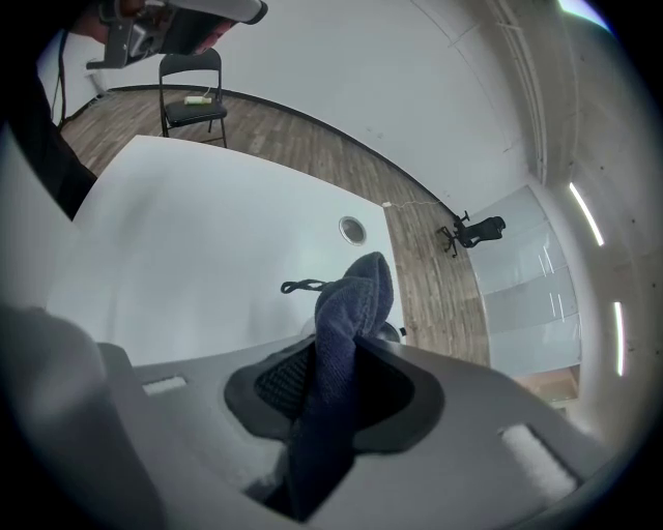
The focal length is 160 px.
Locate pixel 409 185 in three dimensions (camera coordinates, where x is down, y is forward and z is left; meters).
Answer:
(-1.395, 2.543, -1.343)

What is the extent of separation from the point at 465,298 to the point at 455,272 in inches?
19.82

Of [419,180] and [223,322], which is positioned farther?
[419,180]

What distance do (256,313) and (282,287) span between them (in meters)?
0.045

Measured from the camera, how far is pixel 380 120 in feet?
5.539

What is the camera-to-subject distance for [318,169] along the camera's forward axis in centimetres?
143.7

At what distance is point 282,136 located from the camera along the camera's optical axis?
133.9 centimetres

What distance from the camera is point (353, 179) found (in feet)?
5.530

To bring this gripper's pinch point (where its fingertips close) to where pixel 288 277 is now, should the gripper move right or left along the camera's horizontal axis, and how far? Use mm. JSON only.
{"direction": "left", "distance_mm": 56}

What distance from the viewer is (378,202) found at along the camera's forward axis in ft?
5.810

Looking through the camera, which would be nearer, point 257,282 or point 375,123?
point 257,282

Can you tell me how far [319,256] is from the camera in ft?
0.778

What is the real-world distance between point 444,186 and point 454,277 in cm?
193.9

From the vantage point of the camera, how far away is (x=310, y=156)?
4.720 feet

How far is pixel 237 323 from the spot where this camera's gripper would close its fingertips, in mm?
114

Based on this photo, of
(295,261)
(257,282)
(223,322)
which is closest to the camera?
(223,322)

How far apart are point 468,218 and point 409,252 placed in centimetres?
142.7

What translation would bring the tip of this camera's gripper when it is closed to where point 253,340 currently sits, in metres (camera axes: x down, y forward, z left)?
(0.035, 0.048, 0.086)

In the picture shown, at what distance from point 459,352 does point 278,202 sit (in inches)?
101.65

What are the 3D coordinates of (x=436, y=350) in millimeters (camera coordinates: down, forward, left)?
(950, 1389, -1083)

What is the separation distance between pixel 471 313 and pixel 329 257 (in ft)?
10.693

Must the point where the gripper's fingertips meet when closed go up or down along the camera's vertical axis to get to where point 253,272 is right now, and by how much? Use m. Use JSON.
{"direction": "up", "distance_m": 0.040}

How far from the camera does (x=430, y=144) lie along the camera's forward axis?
6.297 feet

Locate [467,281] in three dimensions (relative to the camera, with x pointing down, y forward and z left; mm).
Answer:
(369, 2534, -2579)

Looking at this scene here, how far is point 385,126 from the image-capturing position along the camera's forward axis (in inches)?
69.76

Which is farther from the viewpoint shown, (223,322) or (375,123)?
(375,123)

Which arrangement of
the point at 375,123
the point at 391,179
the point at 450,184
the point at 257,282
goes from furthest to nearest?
the point at 450,184 > the point at 391,179 > the point at 375,123 > the point at 257,282
